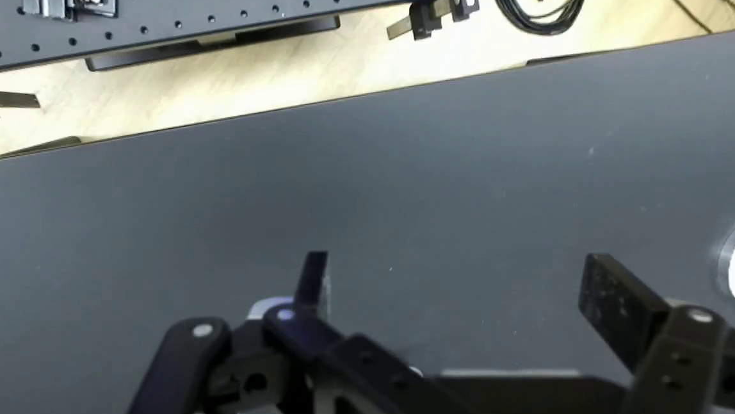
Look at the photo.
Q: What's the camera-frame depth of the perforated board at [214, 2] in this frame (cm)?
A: The distance between the lens and the perforated board at [214, 2] is 39.7 cm.
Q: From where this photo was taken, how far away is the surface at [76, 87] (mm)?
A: Seen from the camera, the surface at [76, 87] lies at a depth of 1014 mm.
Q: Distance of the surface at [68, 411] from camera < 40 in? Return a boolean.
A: true
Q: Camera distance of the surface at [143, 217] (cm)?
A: The estimated depth of the surface at [143, 217] from the camera is 50.0 cm.
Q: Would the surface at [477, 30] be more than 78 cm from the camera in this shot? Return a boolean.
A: true
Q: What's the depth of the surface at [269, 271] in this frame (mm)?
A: The camera sees the surface at [269, 271] at a depth of 544 mm.
